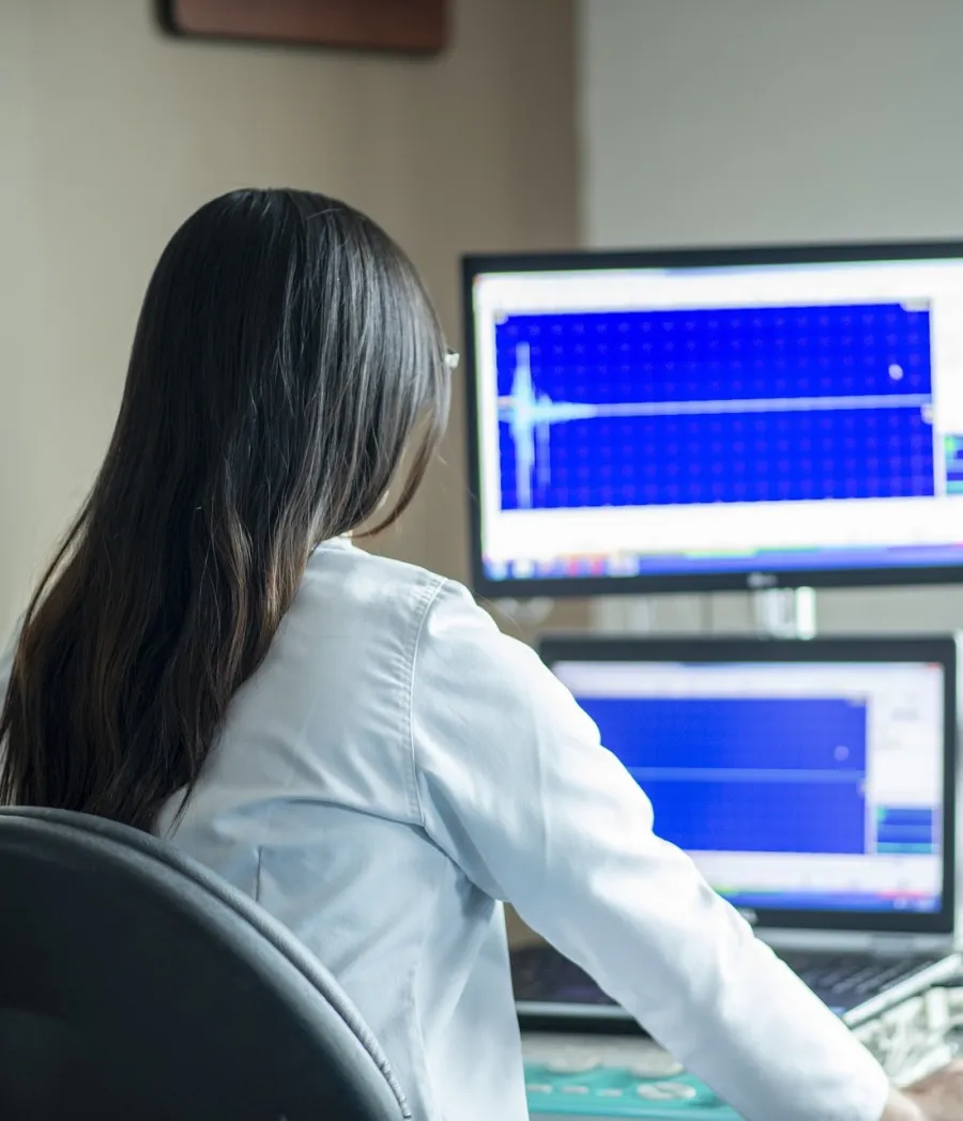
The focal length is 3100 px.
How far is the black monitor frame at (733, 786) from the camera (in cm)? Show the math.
Opposite edges: (541, 653), (957, 653)
Real span: about 33.0 cm
Span in the image = 957 - 541 = 416 px
Depth = focal length * real span / span in the image = 3100 * 33.0 / 416 = 245.9 cm
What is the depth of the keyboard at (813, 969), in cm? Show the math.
Opposite edges: (510, 977), (903, 982)
Real span: about 30.3 cm
Span in the image = sqrt((903 - 510)^2 + (982 - 977)^2) = 393 px
Depth = focal length * real span / span in the image = 3100 * 30.3 / 393 = 239.0 cm
